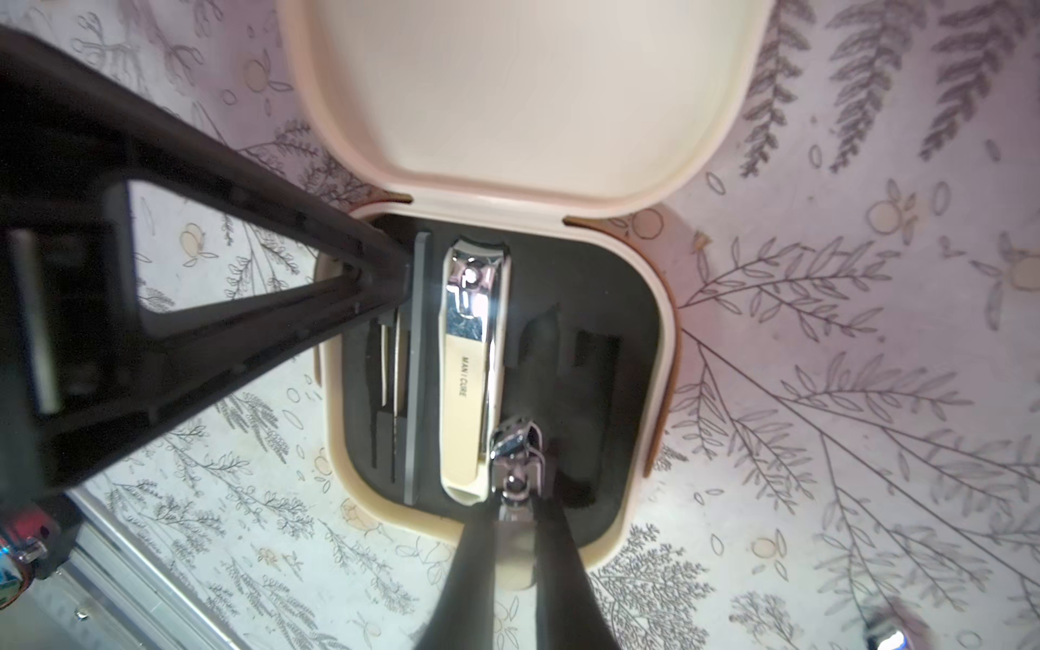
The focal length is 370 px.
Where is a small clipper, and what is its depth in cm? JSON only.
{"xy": [474, 299], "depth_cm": 10.5}
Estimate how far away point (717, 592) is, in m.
0.130
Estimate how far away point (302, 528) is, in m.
0.176
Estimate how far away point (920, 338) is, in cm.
9.6
